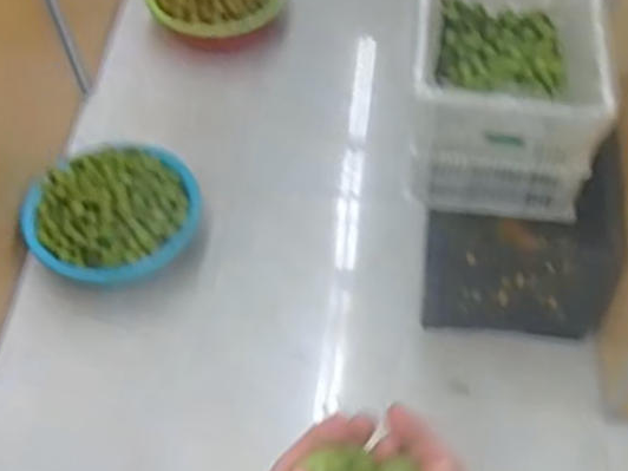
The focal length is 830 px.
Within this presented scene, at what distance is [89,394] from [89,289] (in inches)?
8.20

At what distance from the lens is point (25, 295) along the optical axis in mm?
1712

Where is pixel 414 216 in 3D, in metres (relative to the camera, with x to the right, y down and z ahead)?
(0.189, -0.032, 1.517)

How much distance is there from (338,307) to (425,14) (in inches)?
26.05

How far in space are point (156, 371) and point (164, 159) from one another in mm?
469

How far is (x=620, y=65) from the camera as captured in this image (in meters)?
1.573

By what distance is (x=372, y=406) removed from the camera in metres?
1.551

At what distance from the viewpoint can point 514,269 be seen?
1.518 metres

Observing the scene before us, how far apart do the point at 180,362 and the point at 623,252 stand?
0.872 m

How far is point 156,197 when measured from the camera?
1713mm

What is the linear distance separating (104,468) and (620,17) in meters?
1.272

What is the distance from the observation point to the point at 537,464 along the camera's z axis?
150.0cm

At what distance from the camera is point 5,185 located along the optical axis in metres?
1.717

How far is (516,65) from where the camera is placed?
155.5 cm

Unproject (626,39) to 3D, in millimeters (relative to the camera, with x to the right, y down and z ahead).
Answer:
(591, -367, 1549)

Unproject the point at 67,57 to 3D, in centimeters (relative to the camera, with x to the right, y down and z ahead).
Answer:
(-53.3, -38.5, 195.5)

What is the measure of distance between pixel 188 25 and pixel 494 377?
112.3 centimetres

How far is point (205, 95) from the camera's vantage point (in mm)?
2125
